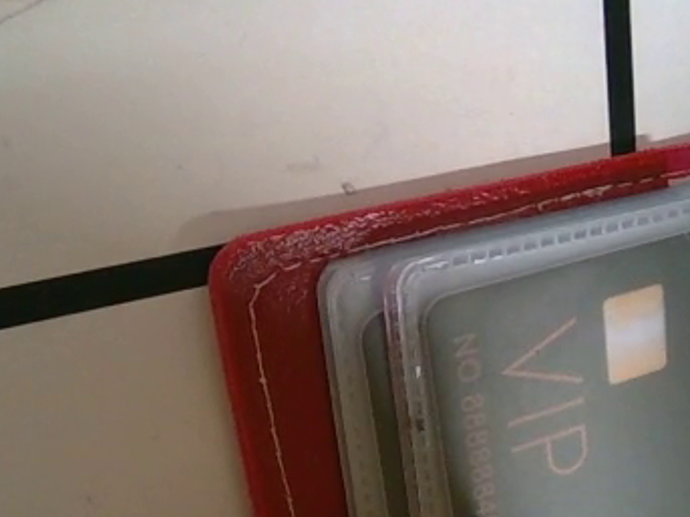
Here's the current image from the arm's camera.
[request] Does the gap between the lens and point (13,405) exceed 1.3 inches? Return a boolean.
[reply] True
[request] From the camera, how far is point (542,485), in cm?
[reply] Depth: 9.3 centimeters.
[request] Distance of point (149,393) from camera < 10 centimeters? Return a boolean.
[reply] True
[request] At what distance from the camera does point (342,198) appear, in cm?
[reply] Roughly 8.8 centimeters from the viewpoint.
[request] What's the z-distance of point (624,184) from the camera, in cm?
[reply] The camera is 9.7 centimeters from point (624,184).
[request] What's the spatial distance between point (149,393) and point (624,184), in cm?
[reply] About 6.1 centimeters, straight-line.
